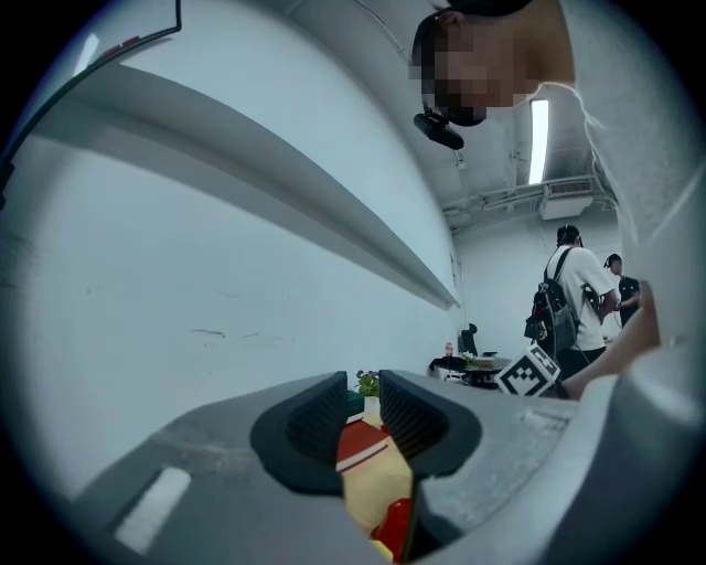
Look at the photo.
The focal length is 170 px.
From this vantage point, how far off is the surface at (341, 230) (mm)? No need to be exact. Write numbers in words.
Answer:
seven hundred nine millimetres
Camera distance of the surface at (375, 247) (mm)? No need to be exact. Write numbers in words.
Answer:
nine hundred millimetres
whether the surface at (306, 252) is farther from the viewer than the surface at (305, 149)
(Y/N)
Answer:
Y
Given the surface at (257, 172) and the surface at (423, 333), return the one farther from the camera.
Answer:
the surface at (423, 333)
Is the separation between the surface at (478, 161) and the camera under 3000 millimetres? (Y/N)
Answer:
Y
